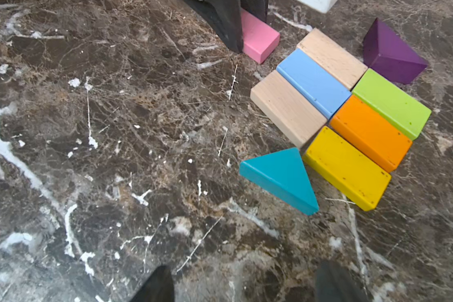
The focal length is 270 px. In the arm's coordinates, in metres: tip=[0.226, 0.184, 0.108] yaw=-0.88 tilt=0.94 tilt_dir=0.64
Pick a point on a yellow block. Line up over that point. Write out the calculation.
Yellow block: pixel (347, 168)
Spot straight below the gripper: (237, 274)
Offset right in the image ≈ 0.078 m
Offset up in the image ≈ 0.065 m
Image right, in the arm's axes = (cos(yaw), sin(yaw)) = (cos(-0.88), sin(-0.88)) = (0.637, -0.771)
Image up, in the arm's axes = (-sin(yaw), cos(yaw)) = (0.771, 0.637)
Move = offset right × image right + offset up × image up = 0.078 × (0.637, -0.771) + 0.065 × (0.771, 0.637) = (0.100, -0.019) m
New position = tip + move = (0.226, 0.184) + (0.100, -0.019) = (0.326, 0.165) m
Distance to move = √(0.100² + (-0.019)²) = 0.102 m
Lined up already (within 0.02 m)? 0.102 ≥ 0.02, so no
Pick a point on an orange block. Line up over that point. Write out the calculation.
Orange block: pixel (358, 123)
Spot straight below the gripper: (237, 274)
Offset right in the image ≈ 0.093 m
Offset up in the image ≈ 0.100 m
Image right, in the arm's axes = (cos(yaw), sin(yaw)) = (cos(-0.88), sin(-0.88)) = (0.637, -0.771)
Image up, in the arm's axes = (-sin(yaw), cos(yaw)) = (0.771, 0.637)
Move = offset right × image right + offset up × image up = 0.093 × (0.637, -0.771) + 0.100 × (0.771, 0.637) = (0.136, -0.008) m
New position = tip + move = (0.226, 0.184) + (0.136, -0.008) = (0.362, 0.176) m
Distance to move = √(0.136² + (-0.008)²) = 0.136 m
Lined up already (within 0.02 m)? 0.136 ≥ 0.02, so no
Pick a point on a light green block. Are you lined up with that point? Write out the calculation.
Light green block: pixel (399, 107)
Spot straight below the gripper: (237, 274)
Offset right in the image ≈ 0.128 m
Offset up in the image ≈ 0.114 m
Image right, in the arm's axes = (cos(yaw), sin(yaw)) = (cos(-0.88), sin(-0.88)) = (0.637, -0.771)
Image up, in the arm's axes = (-sin(yaw), cos(yaw)) = (0.771, 0.637)
Move = offset right × image right + offset up × image up = 0.128 × (0.637, -0.771) + 0.114 × (0.771, 0.637) = (0.169, -0.026) m
New position = tip + move = (0.226, 0.184) + (0.169, -0.026) = (0.395, 0.158) m
Distance to move = √(0.169² + (-0.026)²) = 0.171 m
Lined up (within 0.02 m)? 0.171 ≥ 0.02, so no
